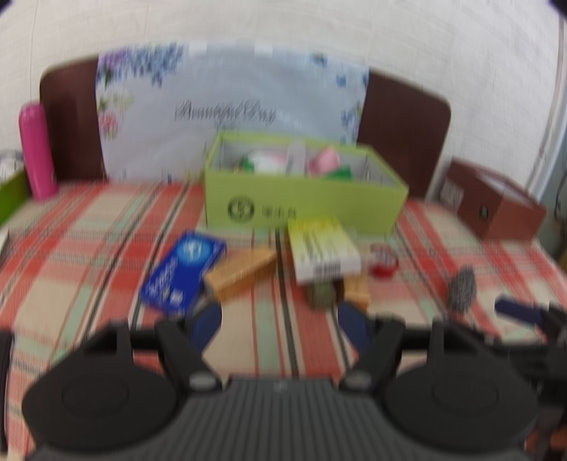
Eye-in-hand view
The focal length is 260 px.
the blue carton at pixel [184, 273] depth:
26.1 centimetres
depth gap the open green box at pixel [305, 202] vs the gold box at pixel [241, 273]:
8.2 centimetres
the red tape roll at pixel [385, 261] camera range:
32.7 centimetres
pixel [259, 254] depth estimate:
28.0 centimetres
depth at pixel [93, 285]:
24.4 centimetres
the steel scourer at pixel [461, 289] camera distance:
27.7 centimetres
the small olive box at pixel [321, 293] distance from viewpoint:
25.9 centimetres
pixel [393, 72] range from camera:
39.6 centimetres
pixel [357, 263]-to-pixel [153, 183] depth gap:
19.1 centimetres
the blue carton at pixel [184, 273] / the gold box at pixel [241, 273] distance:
6.1 centimetres
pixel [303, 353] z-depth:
22.7 centimetres
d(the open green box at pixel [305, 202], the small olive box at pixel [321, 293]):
13.0 centimetres
